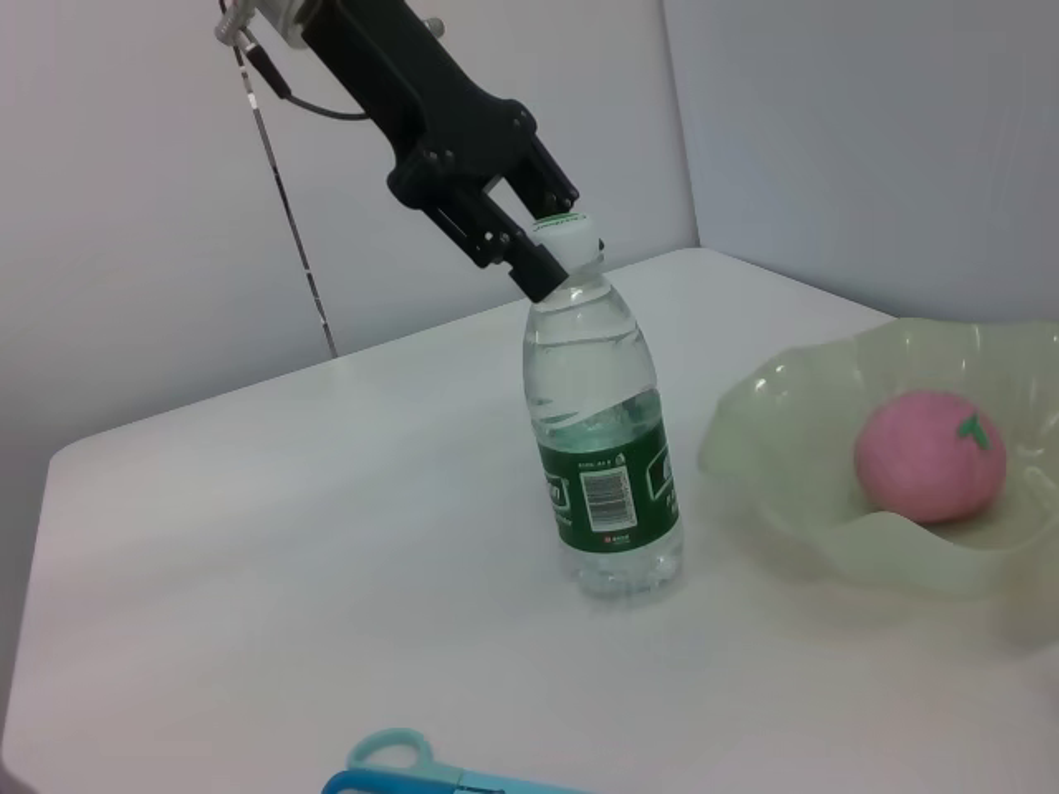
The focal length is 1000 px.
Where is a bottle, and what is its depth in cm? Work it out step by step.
Location: (593, 404)
Edges: (557, 217), (632, 592)
Apparent span = √((632 − 557)² + (592 − 217)²) = 382 px
Actual span ≈ 17.7 cm
Depth = focal length × actual span / apparent span = 1000 × 17.7 / 382 = 46.3 cm
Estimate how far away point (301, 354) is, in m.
0.893
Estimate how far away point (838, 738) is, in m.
0.381
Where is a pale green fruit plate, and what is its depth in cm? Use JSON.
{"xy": [785, 429], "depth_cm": 53.6}
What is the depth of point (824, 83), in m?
0.715
